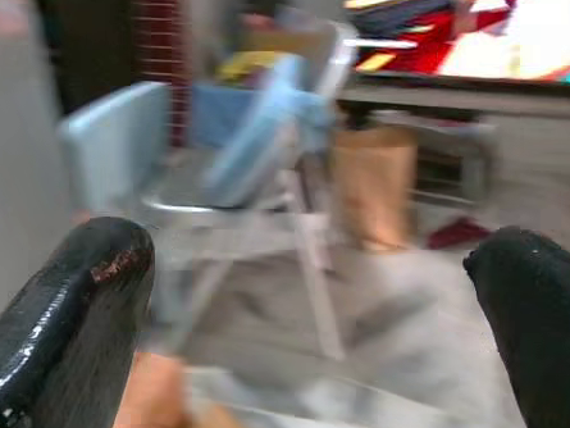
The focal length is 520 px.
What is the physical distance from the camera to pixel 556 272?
3.15 inches

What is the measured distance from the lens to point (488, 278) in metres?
0.10

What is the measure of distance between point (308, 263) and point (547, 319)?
1055mm

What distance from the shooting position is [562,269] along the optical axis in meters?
0.08

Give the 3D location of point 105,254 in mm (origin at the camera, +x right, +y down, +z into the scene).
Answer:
(-27, 6, 79)

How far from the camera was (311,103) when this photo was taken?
96.5 cm

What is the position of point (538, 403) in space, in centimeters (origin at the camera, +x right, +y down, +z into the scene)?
(4.0, 3.0, 8.3)

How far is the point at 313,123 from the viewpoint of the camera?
0.98 m

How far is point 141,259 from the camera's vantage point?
0.292ft

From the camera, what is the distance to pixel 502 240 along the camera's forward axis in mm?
95

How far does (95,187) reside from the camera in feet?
3.13

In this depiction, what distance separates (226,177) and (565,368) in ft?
3.15

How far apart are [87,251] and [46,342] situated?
0.75 inches

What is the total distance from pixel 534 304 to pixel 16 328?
7.5 centimetres

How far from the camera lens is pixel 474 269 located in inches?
4.15

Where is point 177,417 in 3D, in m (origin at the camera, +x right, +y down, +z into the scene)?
(-0.208, 0.393, 0.995)

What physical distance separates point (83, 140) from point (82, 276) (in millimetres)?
891
